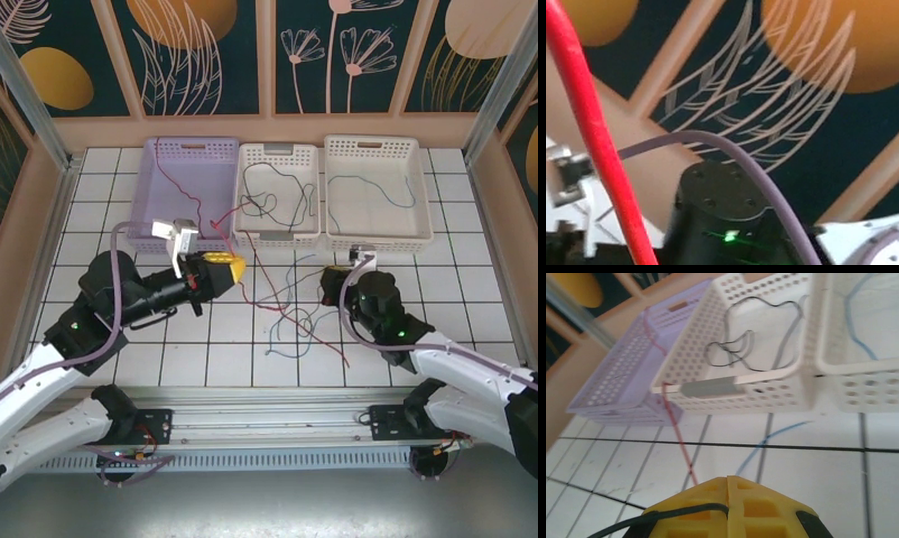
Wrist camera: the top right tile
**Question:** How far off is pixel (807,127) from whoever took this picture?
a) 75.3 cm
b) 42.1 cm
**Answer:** a

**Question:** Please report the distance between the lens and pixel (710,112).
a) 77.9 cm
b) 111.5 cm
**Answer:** a

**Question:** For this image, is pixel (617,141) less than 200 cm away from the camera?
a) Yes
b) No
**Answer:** a

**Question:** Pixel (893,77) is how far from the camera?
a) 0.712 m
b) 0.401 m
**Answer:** a

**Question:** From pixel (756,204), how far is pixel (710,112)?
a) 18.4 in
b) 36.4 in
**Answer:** a

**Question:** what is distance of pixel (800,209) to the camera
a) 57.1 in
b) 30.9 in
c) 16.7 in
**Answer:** b

